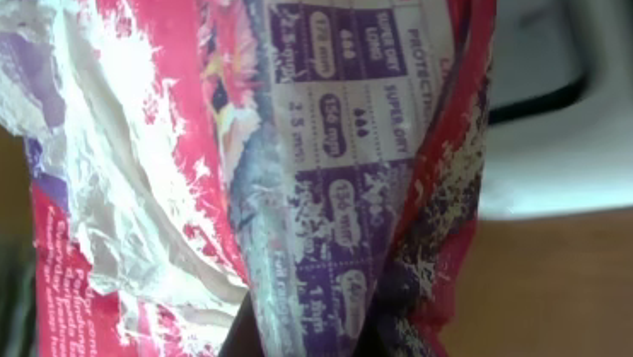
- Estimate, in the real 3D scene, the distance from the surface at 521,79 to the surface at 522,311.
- about 11.1 cm
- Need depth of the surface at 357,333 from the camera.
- about 6.9 cm
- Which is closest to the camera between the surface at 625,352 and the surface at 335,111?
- the surface at 335,111
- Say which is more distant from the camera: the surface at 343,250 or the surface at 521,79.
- the surface at 521,79
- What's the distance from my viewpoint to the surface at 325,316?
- about 6.7 cm
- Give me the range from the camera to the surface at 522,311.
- about 25.1 cm
